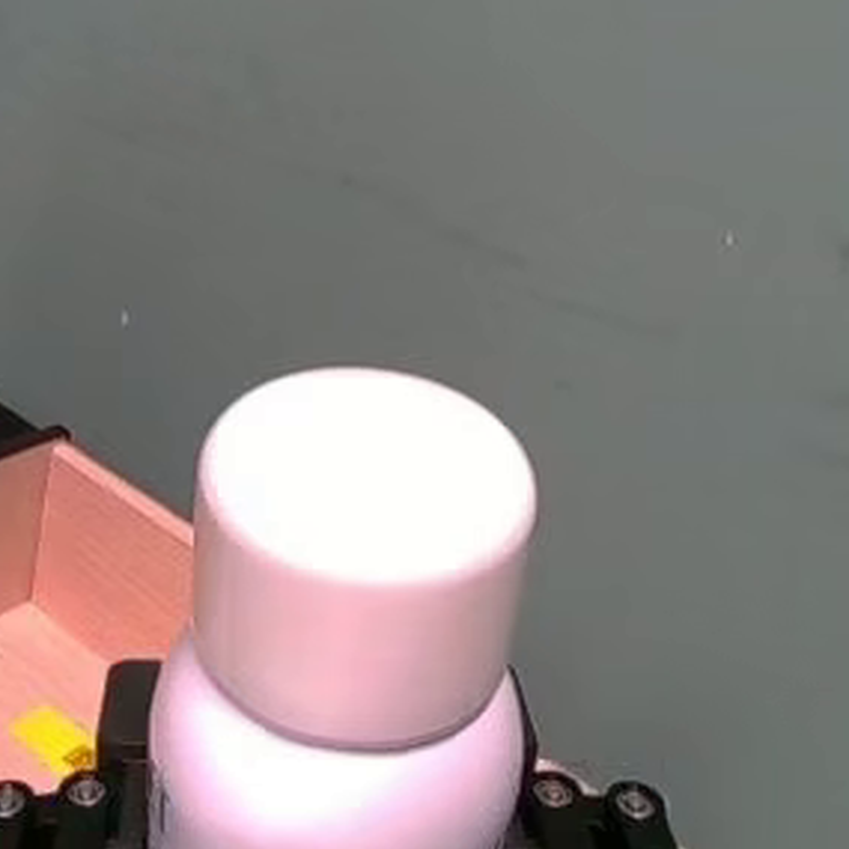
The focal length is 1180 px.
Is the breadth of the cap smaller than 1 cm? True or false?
False.

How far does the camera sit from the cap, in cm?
Approximately 11.4 cm.

